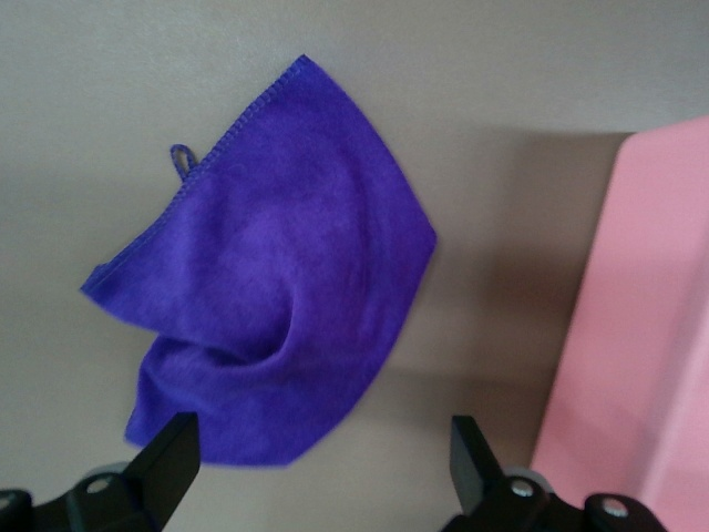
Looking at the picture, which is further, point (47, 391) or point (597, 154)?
point (47, 391)

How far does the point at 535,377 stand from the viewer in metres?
0.26

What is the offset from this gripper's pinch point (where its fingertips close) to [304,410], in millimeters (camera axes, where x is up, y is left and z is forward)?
(-26, 21, 92)

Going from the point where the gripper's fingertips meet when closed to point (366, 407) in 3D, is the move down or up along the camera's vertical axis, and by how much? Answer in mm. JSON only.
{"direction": "down", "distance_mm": 28}

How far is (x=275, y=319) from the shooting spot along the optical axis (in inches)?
9.11

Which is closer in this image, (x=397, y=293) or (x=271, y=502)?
(x=397, y=293)

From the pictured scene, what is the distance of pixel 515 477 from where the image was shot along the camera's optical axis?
10.8 cm

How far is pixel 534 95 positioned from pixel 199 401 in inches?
9.89

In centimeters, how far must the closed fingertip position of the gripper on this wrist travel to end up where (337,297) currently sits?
8.1

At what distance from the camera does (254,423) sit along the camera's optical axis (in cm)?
25.6

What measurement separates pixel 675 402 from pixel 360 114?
187mm

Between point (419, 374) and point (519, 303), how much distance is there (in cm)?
7.3

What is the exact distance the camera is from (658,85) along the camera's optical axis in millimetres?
219

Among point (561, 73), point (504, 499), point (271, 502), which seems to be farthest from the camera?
point (271, 502)

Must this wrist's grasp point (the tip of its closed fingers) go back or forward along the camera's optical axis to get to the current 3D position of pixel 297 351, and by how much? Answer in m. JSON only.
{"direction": "forward", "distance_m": 0.066}

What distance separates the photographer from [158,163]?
0.24m

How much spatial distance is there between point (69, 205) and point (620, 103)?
30.7 centimetres

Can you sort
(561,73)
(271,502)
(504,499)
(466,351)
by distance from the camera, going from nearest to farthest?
(504,499) < (561,73) < (466,351) < (271,502)

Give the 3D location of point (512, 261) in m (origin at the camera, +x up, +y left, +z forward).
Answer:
(0.004, -0.088, 0.244)

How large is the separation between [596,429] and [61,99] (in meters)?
0.32

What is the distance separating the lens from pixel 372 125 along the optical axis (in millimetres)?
229

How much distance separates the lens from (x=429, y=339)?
258 mm

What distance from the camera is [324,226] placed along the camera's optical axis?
0.753 feet

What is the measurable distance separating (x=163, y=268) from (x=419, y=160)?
0.15m

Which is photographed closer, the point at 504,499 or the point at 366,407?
the point at 504,499

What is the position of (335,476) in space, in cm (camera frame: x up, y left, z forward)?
(-13.8, 1.5, 28.3)

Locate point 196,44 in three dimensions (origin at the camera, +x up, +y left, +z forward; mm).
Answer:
(116, 83, 220)
